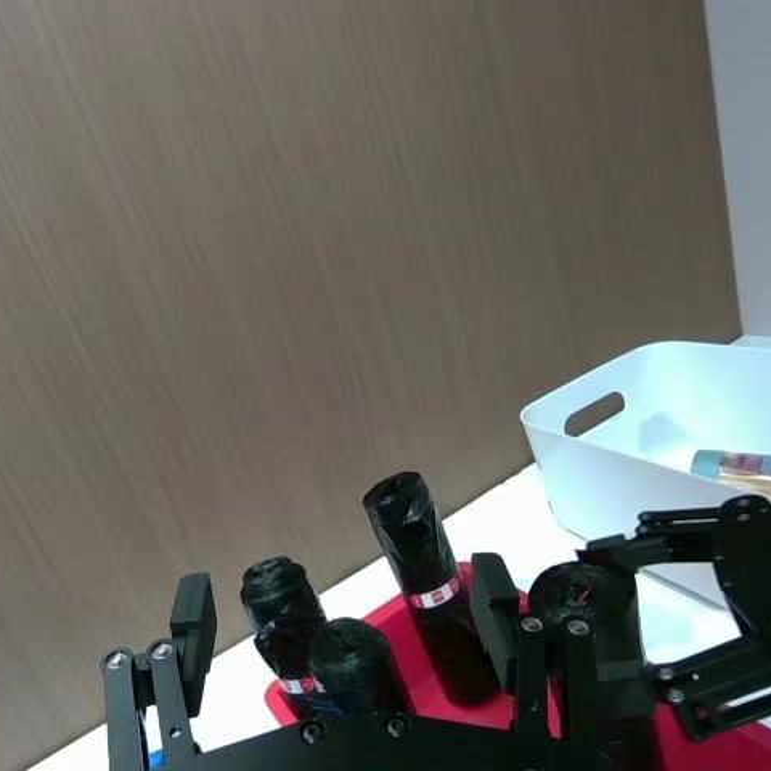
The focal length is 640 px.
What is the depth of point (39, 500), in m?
0.488
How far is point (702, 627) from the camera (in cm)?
44.2
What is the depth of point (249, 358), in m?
0.550
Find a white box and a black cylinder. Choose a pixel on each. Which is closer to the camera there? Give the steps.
White box: pixel (693, 394), depth ≈ 60.9 cm
Black cylinder: pixel (400, 505), depth ≈ 39.5 cm
Compare the depths: 39.5 < 60.9
Answer: black cylinder
